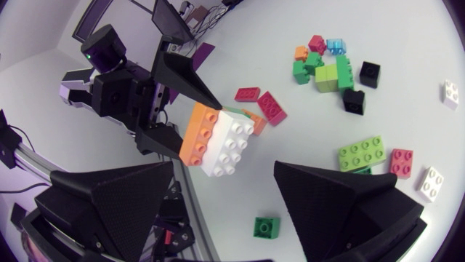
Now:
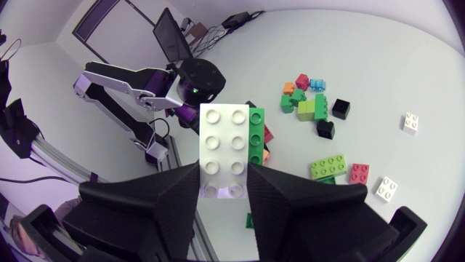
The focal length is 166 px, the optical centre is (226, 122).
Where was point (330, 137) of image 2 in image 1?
[361, 113]
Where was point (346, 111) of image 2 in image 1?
[377, 77]
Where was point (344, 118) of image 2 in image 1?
[375, 86]
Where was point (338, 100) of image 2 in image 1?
[365, 63]
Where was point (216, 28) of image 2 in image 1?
[217, 7]
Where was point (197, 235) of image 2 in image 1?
[198, 240]
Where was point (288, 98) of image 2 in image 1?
[302, 65]
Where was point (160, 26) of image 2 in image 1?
[158, 12]
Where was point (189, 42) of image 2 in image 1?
[192, 26]
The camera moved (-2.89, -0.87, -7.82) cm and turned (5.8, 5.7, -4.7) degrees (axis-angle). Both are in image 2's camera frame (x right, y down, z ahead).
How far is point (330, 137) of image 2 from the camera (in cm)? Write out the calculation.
Same point in image 1: (361, 113)
Lens distortion: too large to triangulate
Depth by eye: about 26.9 cm
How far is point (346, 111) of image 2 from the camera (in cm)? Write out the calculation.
Same point in image 1: (377, 77)
Lens distortion: too large to triangulate
Depth by eye: about 25.5 cm
